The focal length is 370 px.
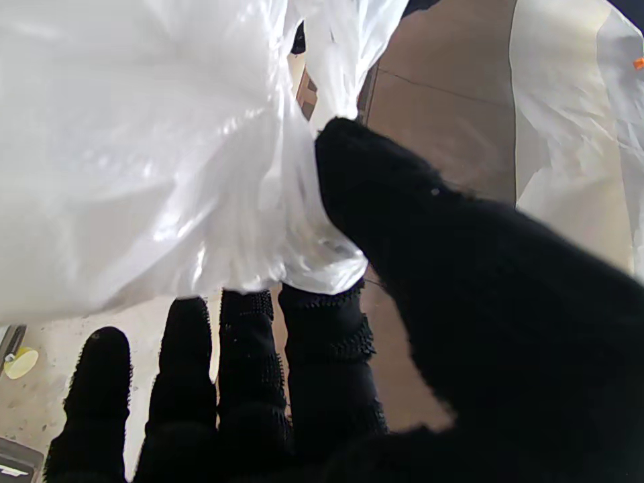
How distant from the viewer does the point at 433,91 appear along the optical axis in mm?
761

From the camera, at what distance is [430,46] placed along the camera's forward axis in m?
0.786

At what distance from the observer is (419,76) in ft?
2.519

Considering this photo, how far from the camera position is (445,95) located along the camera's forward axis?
762mm

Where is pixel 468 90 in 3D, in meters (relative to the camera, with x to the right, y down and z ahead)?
(0.285, -0.299, 0.774)

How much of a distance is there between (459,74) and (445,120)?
4.71 inches

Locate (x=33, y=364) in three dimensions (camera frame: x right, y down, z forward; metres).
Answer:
(-0.377, 0.163, 0.428)

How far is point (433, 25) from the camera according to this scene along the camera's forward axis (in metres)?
0.800

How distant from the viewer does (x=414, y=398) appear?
590mm

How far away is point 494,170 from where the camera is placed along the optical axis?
27.73 inches

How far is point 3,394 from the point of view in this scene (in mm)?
414

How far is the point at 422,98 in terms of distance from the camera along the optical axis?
75.1 cm

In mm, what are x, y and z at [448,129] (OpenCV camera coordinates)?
(232, -211, 730)
